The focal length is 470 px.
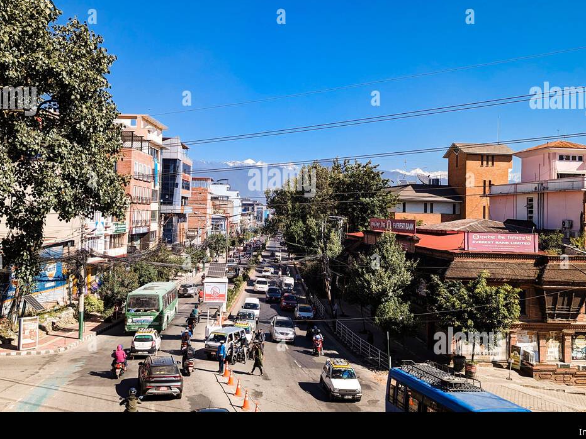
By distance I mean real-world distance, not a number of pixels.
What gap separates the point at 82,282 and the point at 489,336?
78.0 ft

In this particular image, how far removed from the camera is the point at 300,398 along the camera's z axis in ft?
64.8

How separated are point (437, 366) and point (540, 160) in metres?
42.3

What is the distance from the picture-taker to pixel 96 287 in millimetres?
41216

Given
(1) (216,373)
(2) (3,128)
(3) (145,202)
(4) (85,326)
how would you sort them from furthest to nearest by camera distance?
(3) (145,202)
(4) (85,326)
(1) (216,373)
(2) (3,128)

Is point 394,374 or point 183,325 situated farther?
point 183,325

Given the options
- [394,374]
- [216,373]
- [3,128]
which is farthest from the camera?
[216,373]

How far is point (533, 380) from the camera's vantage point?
25.7 m

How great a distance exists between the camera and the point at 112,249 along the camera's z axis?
44.5 metres

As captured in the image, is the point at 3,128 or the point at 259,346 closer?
the point at 3,128

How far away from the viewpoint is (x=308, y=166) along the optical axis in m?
60.9

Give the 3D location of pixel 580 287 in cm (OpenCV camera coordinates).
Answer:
(1667, 396, 2756)

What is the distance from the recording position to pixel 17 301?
28591 mm

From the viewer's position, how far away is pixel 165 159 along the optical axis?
72.1 meters

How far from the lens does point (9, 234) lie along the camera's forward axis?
14.7 metres

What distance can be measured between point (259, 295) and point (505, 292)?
31.7m

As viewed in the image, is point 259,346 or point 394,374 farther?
point 259,346

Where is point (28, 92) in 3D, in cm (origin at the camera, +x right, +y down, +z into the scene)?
(-672, -322, 1160)

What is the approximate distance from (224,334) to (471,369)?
44.0ft

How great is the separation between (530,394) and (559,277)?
7735mm

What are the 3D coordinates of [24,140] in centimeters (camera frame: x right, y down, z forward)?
(-656, -193, 1118)

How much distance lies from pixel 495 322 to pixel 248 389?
12852 millimetres

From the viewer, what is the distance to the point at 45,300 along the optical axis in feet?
113
